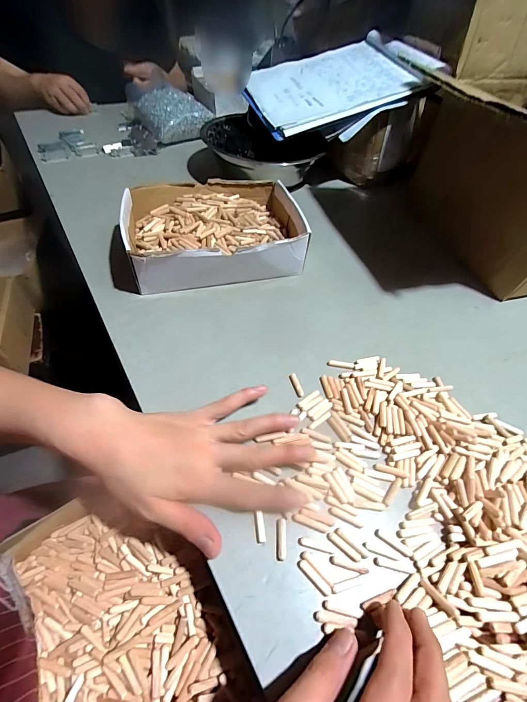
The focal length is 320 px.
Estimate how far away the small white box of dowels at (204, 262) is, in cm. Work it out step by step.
Edges: (123, 244), (307, 221)
Actual span ≈ 27.7 cm
Apparent span = √((307 - 123)² + (244 - 221)²) = 185 px
Depth = focal length · actual span / apparent span = 320 · 27.7 / 185 = 47.9 cm
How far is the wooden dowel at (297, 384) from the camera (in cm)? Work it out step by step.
Edges: (291, 373), (301, 397)
Actual span ≈ 2.9 cm
Apparent span = √((301 - 291)² + (397 - 373)²) = 26 px
Depth = focal length · actual span / apparent span = 320 · 2.9 / 26 = 35.7 cm
